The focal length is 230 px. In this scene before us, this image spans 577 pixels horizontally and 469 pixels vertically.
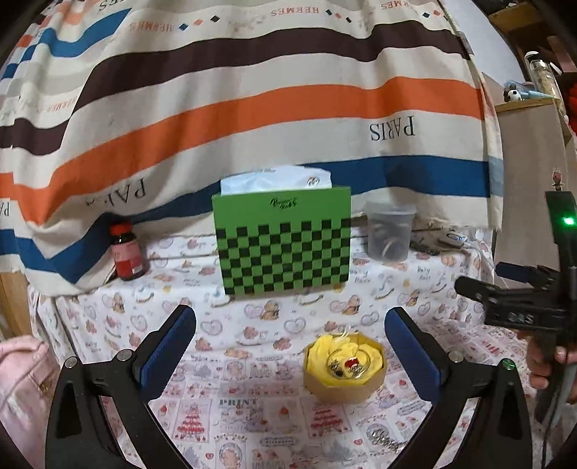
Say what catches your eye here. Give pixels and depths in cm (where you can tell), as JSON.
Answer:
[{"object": "clear lidded plastic container", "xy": [388, 234]}, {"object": "small hexagonal box", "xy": [344, 375], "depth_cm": 27.4}, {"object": "striped blanket", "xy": [253, 108], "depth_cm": 34.8}, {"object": "patterned tablecloth", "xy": [253, 327], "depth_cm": 32.4}, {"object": "red-capped bottle", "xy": [126, 252], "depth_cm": 31.4}, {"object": "green checkered tissue box", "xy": [282, 247], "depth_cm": 28.0}]

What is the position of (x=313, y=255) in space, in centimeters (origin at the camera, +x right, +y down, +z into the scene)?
(3.2, 2.8, 28.9)

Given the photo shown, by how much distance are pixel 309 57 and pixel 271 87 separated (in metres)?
0.090

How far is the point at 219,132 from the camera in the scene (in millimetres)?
344

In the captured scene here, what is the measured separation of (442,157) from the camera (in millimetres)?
281

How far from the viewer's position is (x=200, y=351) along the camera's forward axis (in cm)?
32.1

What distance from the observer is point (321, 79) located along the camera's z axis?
0.320 m

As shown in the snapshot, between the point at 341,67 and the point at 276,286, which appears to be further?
the point at 341,67

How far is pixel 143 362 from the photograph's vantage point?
0.060m

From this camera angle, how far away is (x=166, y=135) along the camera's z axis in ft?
0.929

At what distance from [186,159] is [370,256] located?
14.21 inches

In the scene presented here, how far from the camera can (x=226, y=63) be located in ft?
0.960

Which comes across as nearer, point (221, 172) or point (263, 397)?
point (263, 397)

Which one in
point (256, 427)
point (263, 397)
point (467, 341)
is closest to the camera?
point (256, 427)

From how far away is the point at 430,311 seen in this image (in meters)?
0.379

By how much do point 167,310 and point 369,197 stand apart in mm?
409

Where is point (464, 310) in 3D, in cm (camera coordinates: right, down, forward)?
(39.2, 16.5, 36.4)

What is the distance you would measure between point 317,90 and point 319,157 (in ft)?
0.402
